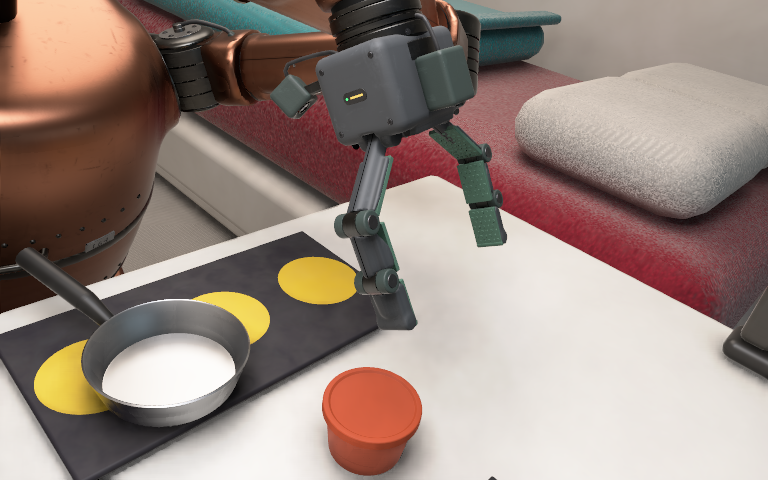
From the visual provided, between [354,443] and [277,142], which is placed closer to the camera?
[354,443]

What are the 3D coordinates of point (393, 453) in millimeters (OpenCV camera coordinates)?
(8, 188, 514)

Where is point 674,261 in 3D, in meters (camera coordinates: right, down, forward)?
(0.572, 0.042, 1.151)

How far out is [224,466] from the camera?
1.688 ft

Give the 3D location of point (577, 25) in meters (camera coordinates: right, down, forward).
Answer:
(0.834, -0.925, 2.523)

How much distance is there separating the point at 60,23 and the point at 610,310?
797 millimetres

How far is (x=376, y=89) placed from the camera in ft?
1.197

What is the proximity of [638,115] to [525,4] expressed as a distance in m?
1.576

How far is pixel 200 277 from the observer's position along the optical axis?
72.1cm

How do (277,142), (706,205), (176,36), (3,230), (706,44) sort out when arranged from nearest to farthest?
1. (3,230)
2. (176,36)
3. (706,205)
4. (277,142)
5. (706,44)

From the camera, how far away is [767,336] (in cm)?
71.2

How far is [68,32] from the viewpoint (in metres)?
0.707

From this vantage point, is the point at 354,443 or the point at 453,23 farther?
the point at 453,23

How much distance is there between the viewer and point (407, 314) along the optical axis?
379 mm

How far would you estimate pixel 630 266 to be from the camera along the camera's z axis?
117.4 cm

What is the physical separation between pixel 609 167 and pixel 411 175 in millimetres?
477

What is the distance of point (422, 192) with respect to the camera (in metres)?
1.043

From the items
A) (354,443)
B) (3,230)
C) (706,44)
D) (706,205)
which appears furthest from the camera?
(706,44)

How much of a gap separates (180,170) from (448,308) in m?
1.794

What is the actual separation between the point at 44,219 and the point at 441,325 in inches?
19.67

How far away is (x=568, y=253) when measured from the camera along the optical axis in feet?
3.046

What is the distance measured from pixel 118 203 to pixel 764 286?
1.491 m
